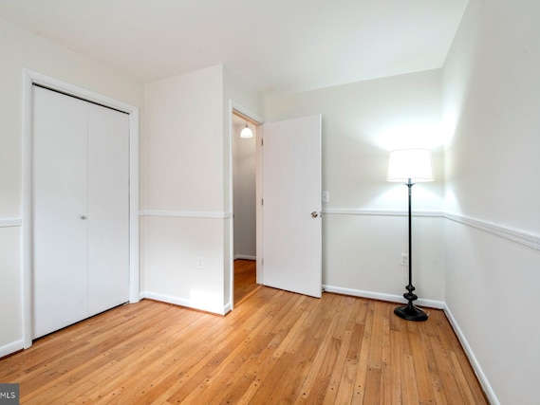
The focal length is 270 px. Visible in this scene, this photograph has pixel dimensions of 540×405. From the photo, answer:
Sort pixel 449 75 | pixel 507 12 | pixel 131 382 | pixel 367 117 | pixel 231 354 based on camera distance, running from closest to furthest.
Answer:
pixel 507 12 → pixel 131 382 → pixel 231 354 → pixel 449 75 → pixel 367 117

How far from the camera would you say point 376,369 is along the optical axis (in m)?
1.77

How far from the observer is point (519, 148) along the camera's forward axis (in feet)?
3.98

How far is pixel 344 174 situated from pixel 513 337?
206cm

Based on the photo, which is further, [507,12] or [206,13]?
[206,13]

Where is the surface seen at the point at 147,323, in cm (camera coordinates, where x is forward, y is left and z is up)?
(234, 111, -109)

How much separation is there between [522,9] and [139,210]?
10.3 ft

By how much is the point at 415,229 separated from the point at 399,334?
1.09 metres

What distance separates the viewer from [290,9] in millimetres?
1835

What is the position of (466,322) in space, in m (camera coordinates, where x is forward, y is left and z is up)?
(1.97, -1.39, -0.86)

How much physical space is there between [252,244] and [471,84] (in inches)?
148

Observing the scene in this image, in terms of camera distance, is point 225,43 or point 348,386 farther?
point 225,43

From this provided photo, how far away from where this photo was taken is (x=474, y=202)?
5.94 feet

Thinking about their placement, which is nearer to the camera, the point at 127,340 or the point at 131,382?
the point at 131,382

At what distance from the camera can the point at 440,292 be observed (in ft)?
8.98

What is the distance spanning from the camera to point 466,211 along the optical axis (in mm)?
1993

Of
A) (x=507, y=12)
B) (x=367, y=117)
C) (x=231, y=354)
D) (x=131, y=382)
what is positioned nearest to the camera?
(x=507, y=12)

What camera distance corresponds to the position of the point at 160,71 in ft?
8.68

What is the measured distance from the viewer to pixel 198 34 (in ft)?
6.83

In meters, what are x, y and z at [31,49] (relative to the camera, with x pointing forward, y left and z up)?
(1.94, 1.83, 1.17)

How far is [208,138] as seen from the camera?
8.49 feet

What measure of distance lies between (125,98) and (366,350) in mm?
3161

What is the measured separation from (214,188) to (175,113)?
0.94 m
